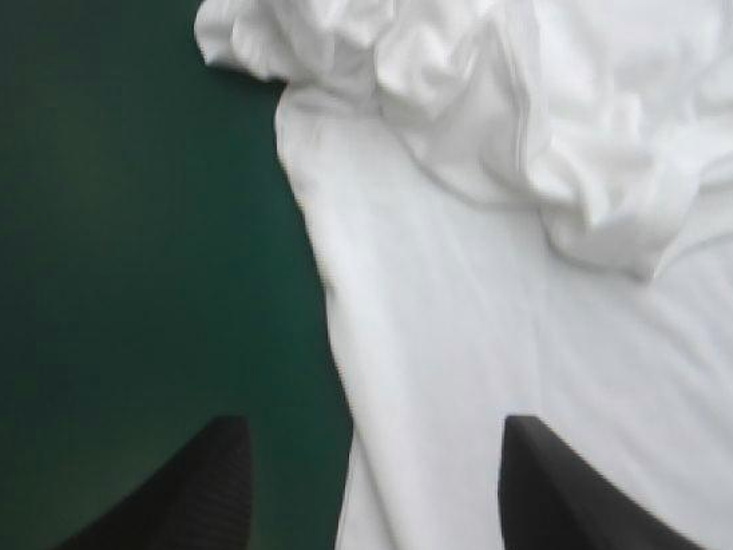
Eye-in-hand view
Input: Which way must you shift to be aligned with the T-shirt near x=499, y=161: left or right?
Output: right
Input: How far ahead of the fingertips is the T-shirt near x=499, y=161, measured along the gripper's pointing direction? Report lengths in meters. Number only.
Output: 0.258
